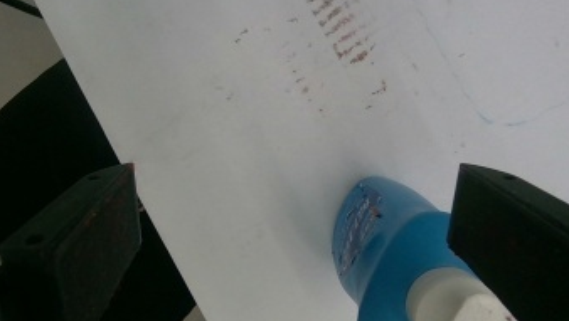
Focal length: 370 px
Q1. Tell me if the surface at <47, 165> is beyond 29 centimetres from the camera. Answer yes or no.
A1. yes

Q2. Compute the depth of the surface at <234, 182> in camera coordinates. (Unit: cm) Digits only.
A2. 33.7

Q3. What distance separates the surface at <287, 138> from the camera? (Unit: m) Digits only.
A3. 0.332

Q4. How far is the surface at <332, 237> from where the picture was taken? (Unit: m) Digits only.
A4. 0.330

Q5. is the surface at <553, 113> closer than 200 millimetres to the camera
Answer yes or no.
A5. no

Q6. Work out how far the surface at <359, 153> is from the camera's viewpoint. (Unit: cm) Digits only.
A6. 33.0

